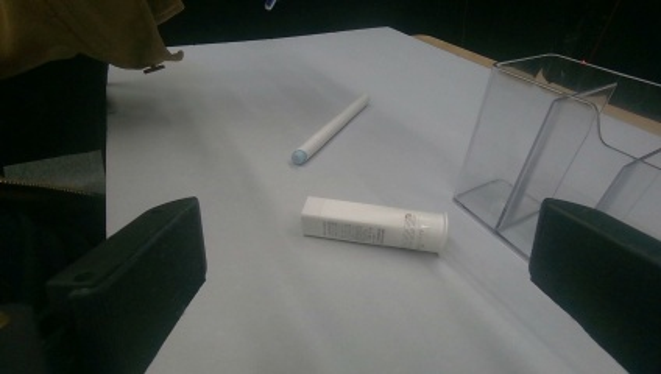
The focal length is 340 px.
Q: What is the real-world size of the white tube at its longest?
A: 87 millimetres.
Q: the white tube broader than 47 millimetres
A: No.
Q: Of the white marker and the organizer, which one is farther from the camera?
A: The white marker.
